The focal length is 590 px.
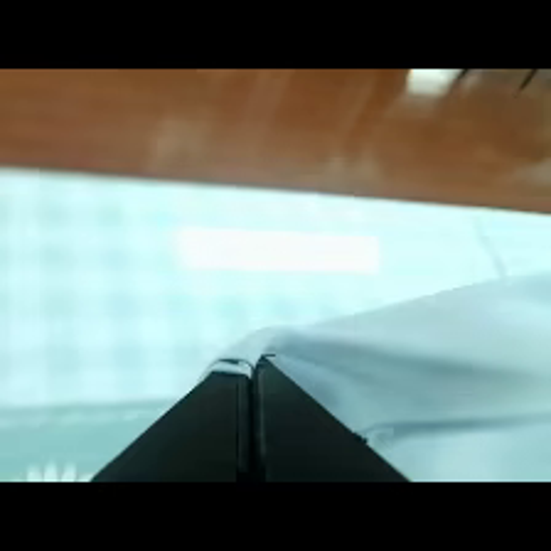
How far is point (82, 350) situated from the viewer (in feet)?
2.340

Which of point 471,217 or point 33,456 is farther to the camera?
point 471,217

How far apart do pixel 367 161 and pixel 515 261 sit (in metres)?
0.338

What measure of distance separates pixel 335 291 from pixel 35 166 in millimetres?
480

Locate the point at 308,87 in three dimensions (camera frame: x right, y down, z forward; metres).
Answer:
(0.107, -0.407, 1.214)

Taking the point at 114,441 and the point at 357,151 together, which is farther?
the point at 357,151

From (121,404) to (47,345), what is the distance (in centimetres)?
11.4

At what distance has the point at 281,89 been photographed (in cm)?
117.4

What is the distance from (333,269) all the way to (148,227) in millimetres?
296

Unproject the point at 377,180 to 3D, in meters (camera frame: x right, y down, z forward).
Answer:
(0.228, -0.198, 1.117)

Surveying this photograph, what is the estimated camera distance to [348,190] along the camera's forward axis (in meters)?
1.068

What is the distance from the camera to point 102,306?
0.758m

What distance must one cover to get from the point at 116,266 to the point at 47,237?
0.321 ft

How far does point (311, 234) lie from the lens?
0.968 metres

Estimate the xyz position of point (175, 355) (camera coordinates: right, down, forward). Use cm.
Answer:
(-10.3, 9.0, 75.3)

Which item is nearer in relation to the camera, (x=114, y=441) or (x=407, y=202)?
(x=114, y=441)

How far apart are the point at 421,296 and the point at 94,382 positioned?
0.543 m

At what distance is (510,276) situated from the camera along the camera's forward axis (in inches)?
42.57

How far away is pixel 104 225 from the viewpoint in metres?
0.832

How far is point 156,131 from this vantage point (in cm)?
97.8

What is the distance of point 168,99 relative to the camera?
103.4cm
